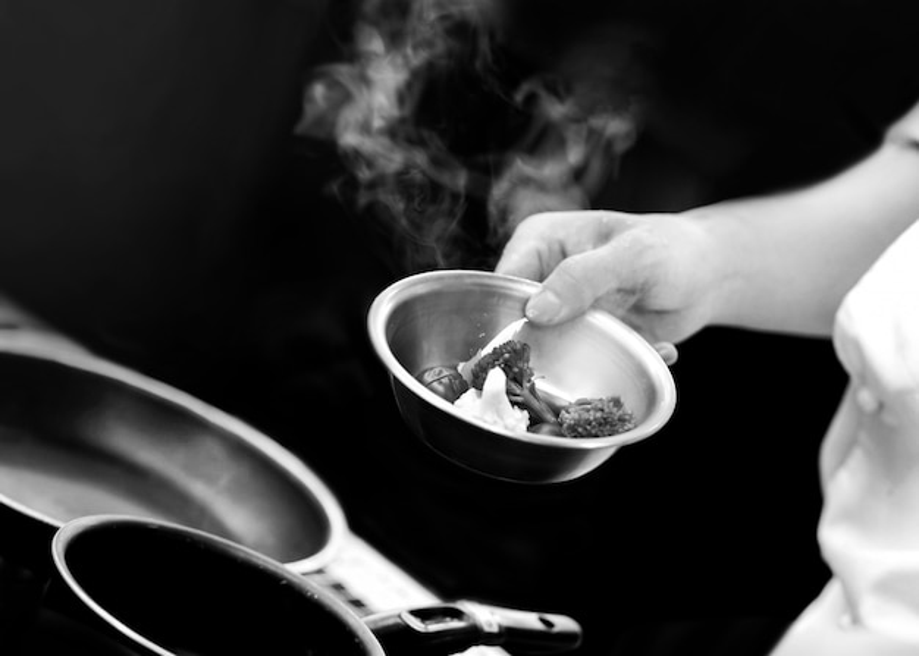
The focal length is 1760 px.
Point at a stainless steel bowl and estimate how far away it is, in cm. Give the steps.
Position in the image: (555, 361)
Opposite edges: (370, 326), (667, 420)
Size in the image = sqrt((667 - 370)^2 + (420 - 326)^2) = 312 px
True size ≈ 15.5 cm
Depth = focal length * true size / size in the image = 1760 * 15.5 / 312 = 87.4 cm
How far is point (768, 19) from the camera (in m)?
1.191
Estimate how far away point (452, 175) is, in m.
1.278
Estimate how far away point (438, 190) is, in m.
1.289
